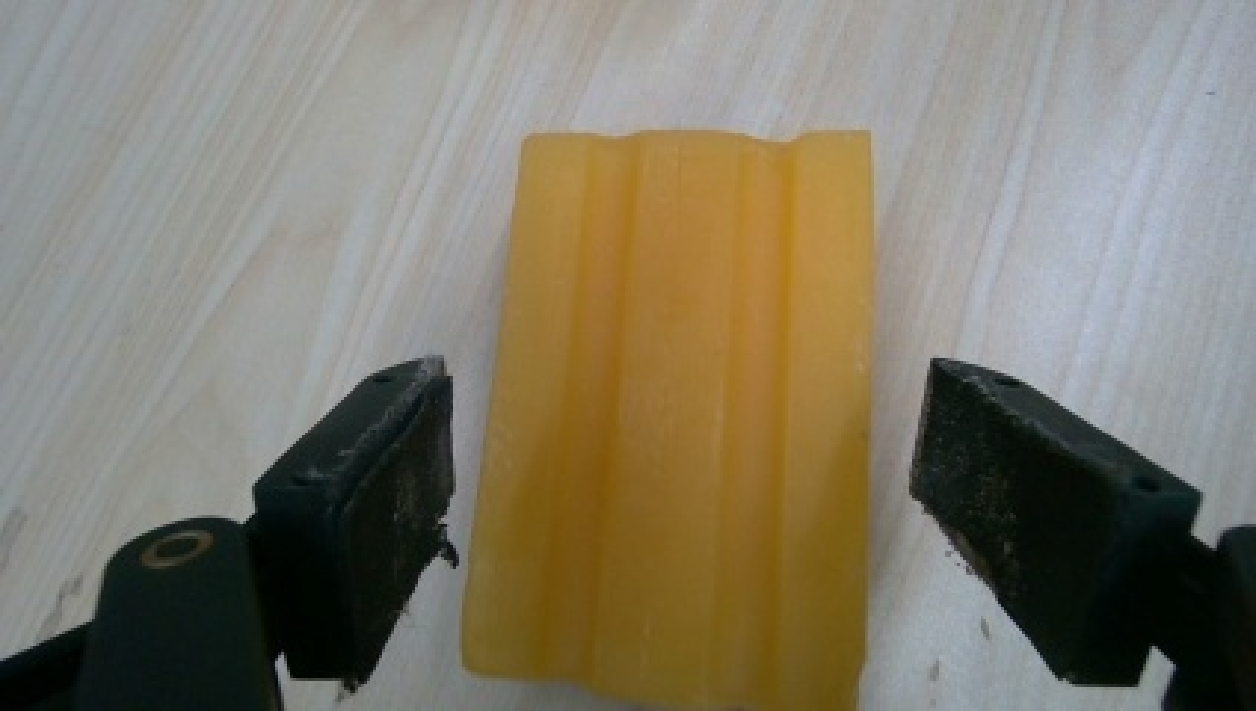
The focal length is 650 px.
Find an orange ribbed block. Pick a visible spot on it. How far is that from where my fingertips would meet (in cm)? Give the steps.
Where the fingertips would meet: pixel (683, 398), depth ≈ 11.4 cm
Orange ribbed block: pixel (667, 543), depth ≈ 11.2 cm
Ahead = object depth - fingertip depth = 11.2 - 11.4 = -0.2 cm
Right of the fingertips ≈ -0.3 cm
Down from the fingertips ≈ 2.5 cm
Total distance = √(ahead² + right² + down²) = √((-0.2)² + (-0.3)² + 2.5²) = 2.5 cm
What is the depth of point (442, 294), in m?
0.164
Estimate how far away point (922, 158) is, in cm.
15.0
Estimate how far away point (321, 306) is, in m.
0.169
